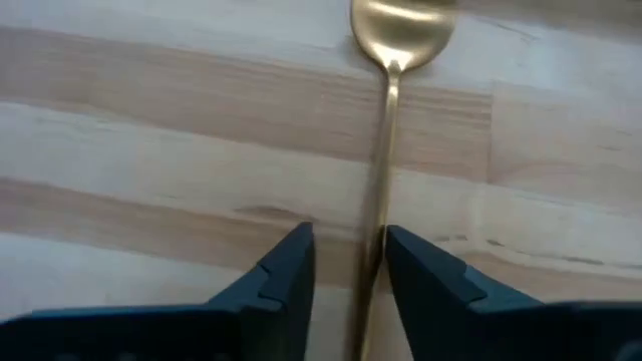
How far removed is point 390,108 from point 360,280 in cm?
6.2

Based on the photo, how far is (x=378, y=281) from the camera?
107mm

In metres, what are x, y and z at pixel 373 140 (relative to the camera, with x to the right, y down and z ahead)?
(0.017, -0.014, 0.117)

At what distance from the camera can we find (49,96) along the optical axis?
11.1 cm

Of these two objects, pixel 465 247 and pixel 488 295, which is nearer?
pixel 488 295

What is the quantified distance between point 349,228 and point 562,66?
109 millimetres

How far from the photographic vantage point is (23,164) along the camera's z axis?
0.106 m

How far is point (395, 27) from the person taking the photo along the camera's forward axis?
0.121 meters

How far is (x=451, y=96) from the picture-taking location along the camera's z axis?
123mm

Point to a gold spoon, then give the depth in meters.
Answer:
[393,120], 0.119 meters

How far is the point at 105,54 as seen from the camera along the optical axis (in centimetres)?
11.6

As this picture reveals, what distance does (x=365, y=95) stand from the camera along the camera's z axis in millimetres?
120

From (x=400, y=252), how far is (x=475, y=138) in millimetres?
59

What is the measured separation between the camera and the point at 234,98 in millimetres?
116

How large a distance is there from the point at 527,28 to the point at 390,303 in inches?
4.81

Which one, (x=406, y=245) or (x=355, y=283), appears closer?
(x=406, y=245)

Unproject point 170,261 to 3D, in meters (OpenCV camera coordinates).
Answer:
(-0.050, 0.026, 0.103)

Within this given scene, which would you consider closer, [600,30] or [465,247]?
[465,247]
